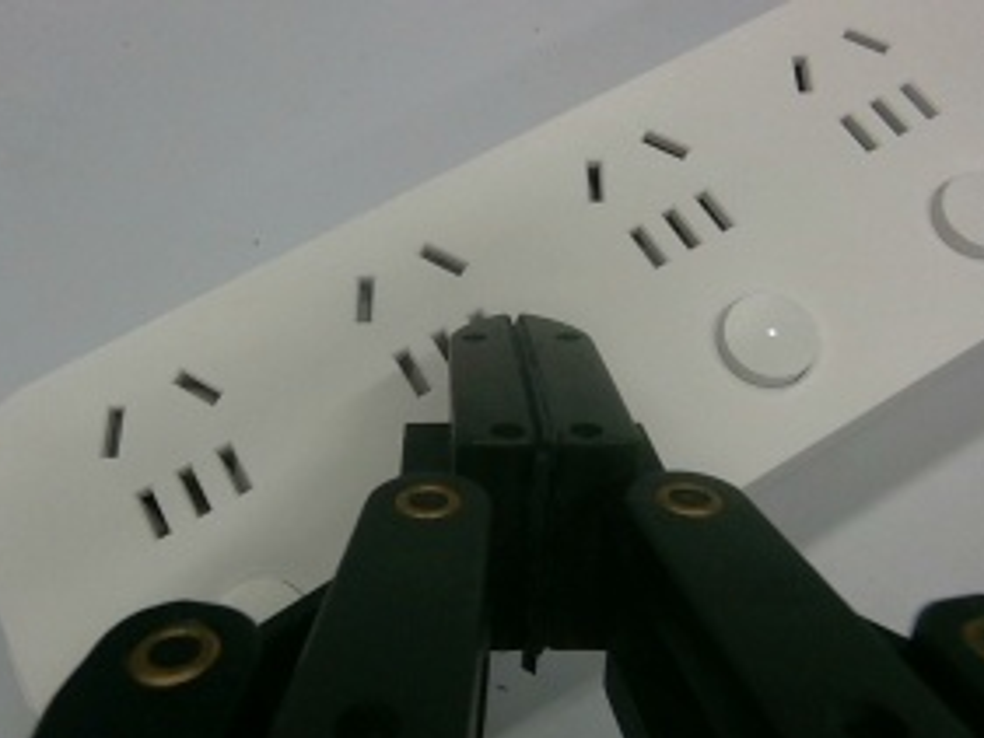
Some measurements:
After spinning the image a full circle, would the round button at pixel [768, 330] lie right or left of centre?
Right
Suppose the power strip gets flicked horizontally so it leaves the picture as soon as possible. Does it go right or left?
Right
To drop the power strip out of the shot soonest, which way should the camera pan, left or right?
Left
